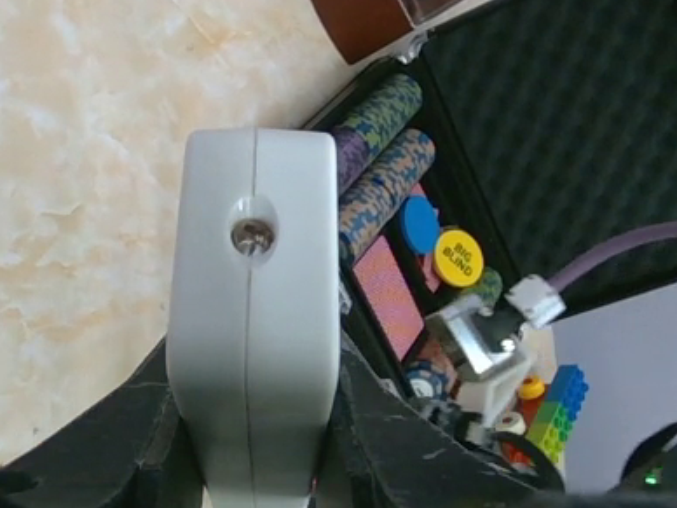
Query: How far does the camera sit from the spot at <126, 505>? Use centimeters. Round it.
Result: Estimated at 7 cm.
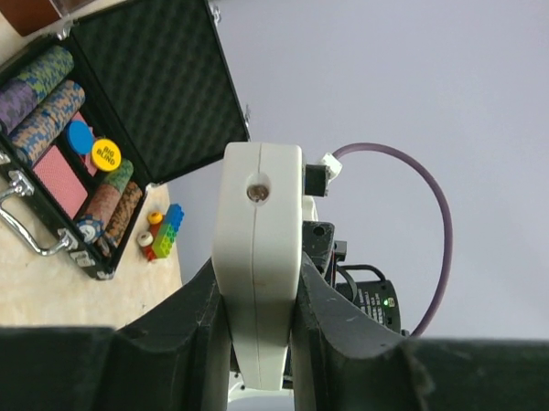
Query: How far does the camera sit from the spot at <442, 168>? Use centimeters. Round it.
Result: Estimated at 85 cm.
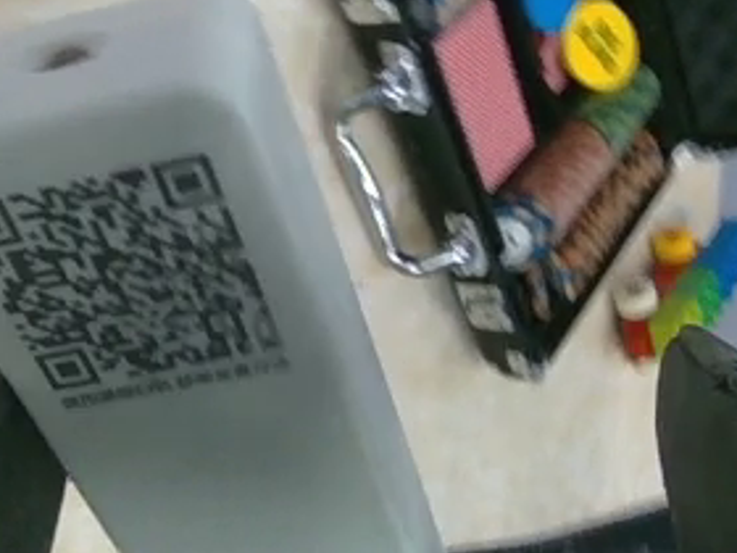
Query: How far does the camera sit from the spot at <209, 317>? Use centimeters. Round it.
Result: Estimated at 11 cm.
